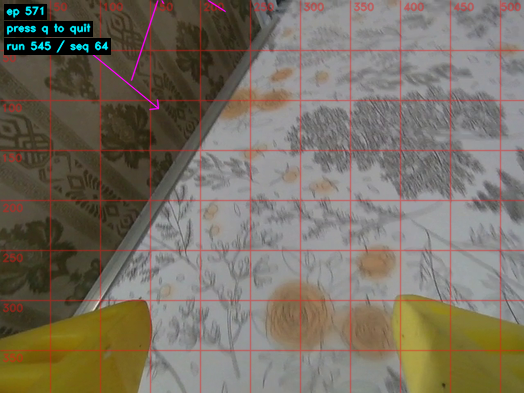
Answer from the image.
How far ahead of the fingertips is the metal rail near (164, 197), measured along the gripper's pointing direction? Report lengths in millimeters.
Counting only the direction the gripper points, the metal rail near (164, 197) is ahead of the jaw tips by 201 mm.

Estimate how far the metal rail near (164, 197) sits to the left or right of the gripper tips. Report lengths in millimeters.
The lateral offset of the metal rail near (164, 197) from the gripper fingertips is 97 mm to the left.

